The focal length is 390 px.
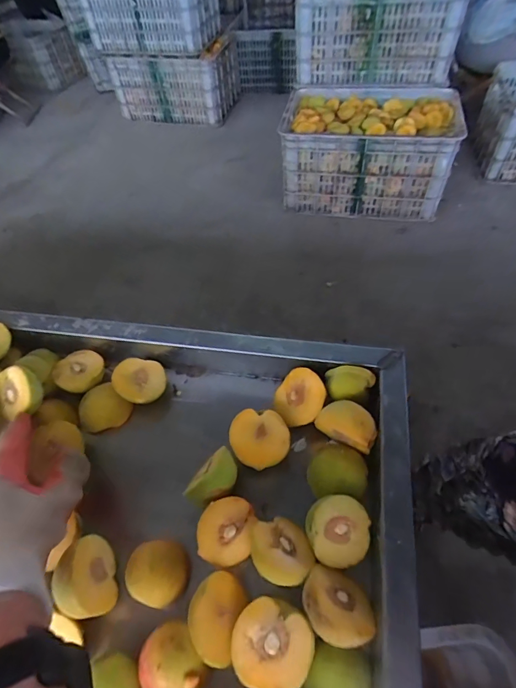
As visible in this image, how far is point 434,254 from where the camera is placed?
1.179 meters

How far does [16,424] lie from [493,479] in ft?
1.564

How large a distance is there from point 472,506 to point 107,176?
179.7 centimetres

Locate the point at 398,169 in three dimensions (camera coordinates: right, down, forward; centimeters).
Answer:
(41.4, -51.3, 113.6)

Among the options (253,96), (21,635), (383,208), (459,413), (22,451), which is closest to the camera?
(21,635)

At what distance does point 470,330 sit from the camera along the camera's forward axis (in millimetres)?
1017

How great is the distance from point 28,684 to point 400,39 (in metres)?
1.503

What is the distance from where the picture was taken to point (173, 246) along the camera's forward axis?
1.338m

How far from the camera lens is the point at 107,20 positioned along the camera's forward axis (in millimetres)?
1816

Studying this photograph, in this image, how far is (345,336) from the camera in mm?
1063

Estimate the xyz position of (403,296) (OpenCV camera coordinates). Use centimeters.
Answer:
(41.6, -13.7, 110.7)

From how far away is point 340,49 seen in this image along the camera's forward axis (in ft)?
4.166

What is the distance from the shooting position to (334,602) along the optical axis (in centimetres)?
30.4

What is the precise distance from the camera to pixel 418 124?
114.3 cm

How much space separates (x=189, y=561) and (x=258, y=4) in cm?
268.9

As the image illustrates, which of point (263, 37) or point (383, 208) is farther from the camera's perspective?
point (263, 37)

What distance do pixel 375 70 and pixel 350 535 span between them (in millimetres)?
1410

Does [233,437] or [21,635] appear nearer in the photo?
[21,635]

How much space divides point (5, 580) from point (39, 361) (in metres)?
0.279

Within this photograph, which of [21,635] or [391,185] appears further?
[391,185]

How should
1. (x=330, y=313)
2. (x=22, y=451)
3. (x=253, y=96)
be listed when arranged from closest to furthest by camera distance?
(x=22, y=451) < (x=330, y=313) < (x=253, y=96)

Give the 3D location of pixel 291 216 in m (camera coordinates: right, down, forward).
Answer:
(0.115, -0.439, 1.336)

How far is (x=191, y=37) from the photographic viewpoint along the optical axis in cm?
181.6
